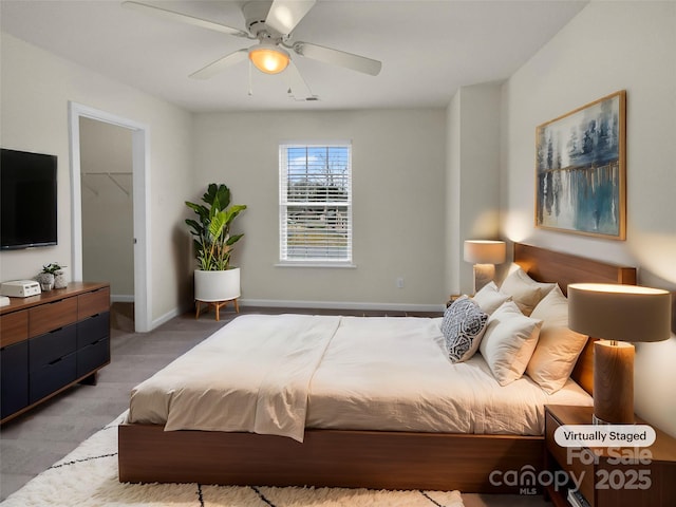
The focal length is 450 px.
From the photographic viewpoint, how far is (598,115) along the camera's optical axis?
8.38 ft

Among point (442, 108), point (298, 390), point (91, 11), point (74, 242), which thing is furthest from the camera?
point (442, 108)

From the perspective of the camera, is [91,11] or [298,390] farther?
[91,11]

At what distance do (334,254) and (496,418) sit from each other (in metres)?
4.10

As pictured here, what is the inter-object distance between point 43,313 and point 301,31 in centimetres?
259

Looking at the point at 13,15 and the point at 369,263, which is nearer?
the point at 13,15

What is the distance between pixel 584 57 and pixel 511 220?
1.72 metres

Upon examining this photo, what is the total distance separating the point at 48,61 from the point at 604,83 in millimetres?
3910

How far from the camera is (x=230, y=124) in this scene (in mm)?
6031

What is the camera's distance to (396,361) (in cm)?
254

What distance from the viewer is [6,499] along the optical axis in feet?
6.96

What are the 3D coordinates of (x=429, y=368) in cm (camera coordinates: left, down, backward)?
(-49, 61, -243)

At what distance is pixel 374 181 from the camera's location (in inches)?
232

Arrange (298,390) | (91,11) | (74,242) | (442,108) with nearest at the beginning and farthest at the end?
1. (298,390)
2. (91,11)
3. (74,242)
4. (442,108)

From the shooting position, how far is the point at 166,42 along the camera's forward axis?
3.42 meters

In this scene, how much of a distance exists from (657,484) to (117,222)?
6580mm

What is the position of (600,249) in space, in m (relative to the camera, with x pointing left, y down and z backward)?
(-1.48, -0.02, -2.57)

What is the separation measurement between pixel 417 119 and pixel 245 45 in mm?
2818

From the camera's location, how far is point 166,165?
5371mm

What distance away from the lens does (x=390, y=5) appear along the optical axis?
282 centimetres

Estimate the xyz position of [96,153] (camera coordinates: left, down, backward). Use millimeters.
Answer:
(3368, -1393, -6344)

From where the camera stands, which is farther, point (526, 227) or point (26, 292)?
point (526, 227)

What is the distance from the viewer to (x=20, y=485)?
2.24m
